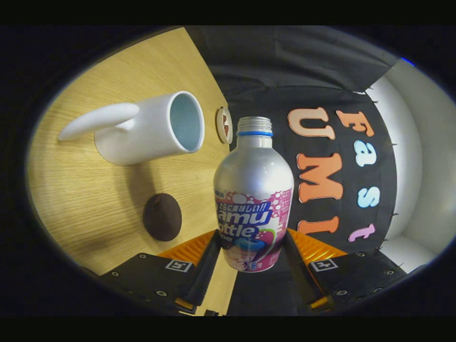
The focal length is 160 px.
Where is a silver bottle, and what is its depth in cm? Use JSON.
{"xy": [253, 190], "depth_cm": 10.1}
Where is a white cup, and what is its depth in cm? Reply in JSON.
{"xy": [149, 128], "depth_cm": 10.2}
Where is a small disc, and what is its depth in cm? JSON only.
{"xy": [224, 125], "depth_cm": 62.2}
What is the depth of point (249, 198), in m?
0.102
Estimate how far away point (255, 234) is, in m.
0.110
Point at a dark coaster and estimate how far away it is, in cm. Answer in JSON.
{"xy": [162, 216], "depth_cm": 22.1}
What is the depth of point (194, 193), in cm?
37.0
